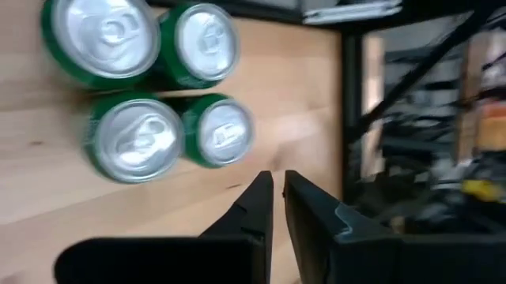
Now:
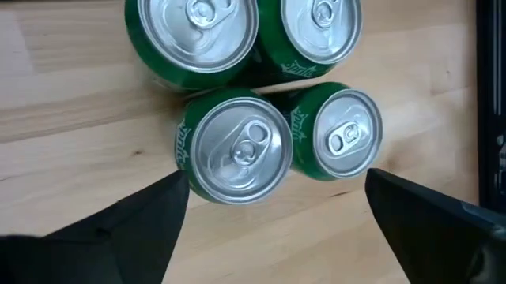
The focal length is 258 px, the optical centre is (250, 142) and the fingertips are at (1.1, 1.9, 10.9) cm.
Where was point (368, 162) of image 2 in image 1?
[243, 154]
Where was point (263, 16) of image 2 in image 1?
[165, 40]
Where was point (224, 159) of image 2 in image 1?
[127, 146]
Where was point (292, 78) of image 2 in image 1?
[187, 87]
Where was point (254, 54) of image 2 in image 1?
[156, 66]
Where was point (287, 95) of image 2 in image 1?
[180, 100]
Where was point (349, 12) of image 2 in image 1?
[232, 43]
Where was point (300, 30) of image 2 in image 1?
[194, 54]
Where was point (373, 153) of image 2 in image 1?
[248, 147]
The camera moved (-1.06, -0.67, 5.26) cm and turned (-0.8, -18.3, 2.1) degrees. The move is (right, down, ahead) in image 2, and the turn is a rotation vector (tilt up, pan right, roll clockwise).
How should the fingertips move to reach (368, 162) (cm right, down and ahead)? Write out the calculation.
Same point in image 1: (243, 154)
Lens distortion: small
With the camera's turn undone = (243, 154) rotated by (0.8, 18.3, -2.1) degrees = (328, 150)
Disparity in x = 328 - 368 = -40 px
Pixels from centre = 328 - 250 = 78 px
Depth = (focal length * move right - pixels from centre * move ahead) / disparity = (258 * (-1.06) - 78 * 5.26) / (-40) = (-273.48 - 410.28) / (-40) = -683.76 / (-40) = 17.1 cm
Right of the camera = (x - centre x) * depth / focal length = (368 - 250) * 17.1 / 258 = 7.8 cm
Down from the camera = (y - centre y) * depth / focal length = (162 - 142) * 17.1 / 258 = 1.3 cm
Offset = (right, down, depth) - fingertips = (7.8, 1.3, 17.1) - (1.1, 1.9, 10.9) = (6.7, -0.6, 6.2) cm
Between the fingers? no
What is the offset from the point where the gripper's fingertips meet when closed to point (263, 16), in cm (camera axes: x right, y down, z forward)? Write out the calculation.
Same point in image 1: (165, 40)
Lens distortion: small
With the camera's turn undone = (165, 40) rotated by (0.8, 18.3, -2.1) degrees = (247, 43)
Disparity in y = 43 - 16 = 27 px
Pixels from centre = 43 - 142 = -99 px
Depth = (focal length * move down - pixels from centre * move ahead) / disparity = (258 * (-0.67) - (-99) * 5.26) / 27 = (-172.86 - (-520.74)) / 27 = 347.88 / 27 = 12.9 cm
Right of the camera = (x - centre x) * depth / focal length = (263 - 250) * 12.9 / 258 = 0.7 cm
Down from the camera = (y - centre y) * depth / focal length = (16 - 142) * 12.9 / 258 = -6.3 cm
Offset = (right, down, depth) - fingertips = (0.7, -6.3, 12.9) - (1.1, 1.9, 10.9) = (-0.4, -8.2, 2.0) cm
Between the fingers? no
